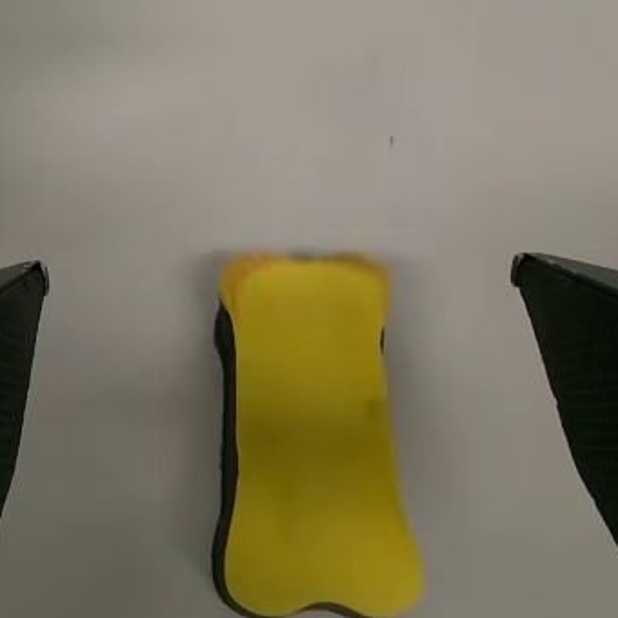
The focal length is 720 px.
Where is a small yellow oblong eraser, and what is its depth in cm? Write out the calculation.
Pixel: (313, 428)
Endpoints: (316, 607), (322, 256)
Span in the image = sqrt((322 - 316)**2 + (607 - 256)**2) = 351 px
Actual span ~ 7.2 cm
Depth = focal length * actual span / span in the image = 720 * 7.2 / 351 = 14.8 cm
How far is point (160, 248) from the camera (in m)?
0.181
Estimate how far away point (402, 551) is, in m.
0.143
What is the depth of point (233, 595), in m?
0.138
